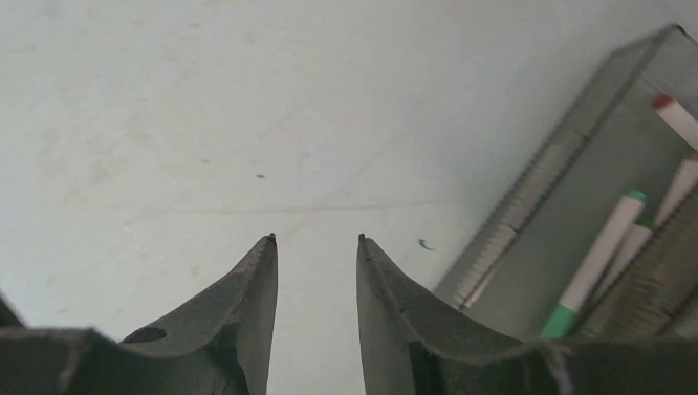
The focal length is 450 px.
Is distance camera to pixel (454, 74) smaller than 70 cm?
Yes.
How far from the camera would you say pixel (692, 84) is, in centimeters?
Depth: 30.1 cm.
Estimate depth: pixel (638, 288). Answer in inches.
Maybe 10.1 in.
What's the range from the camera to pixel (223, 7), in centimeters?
30.2 cm, roughly.
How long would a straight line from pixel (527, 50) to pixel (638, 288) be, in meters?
roughly 0.171 m
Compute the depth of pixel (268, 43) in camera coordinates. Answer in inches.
Somewhere near 12.0 in.
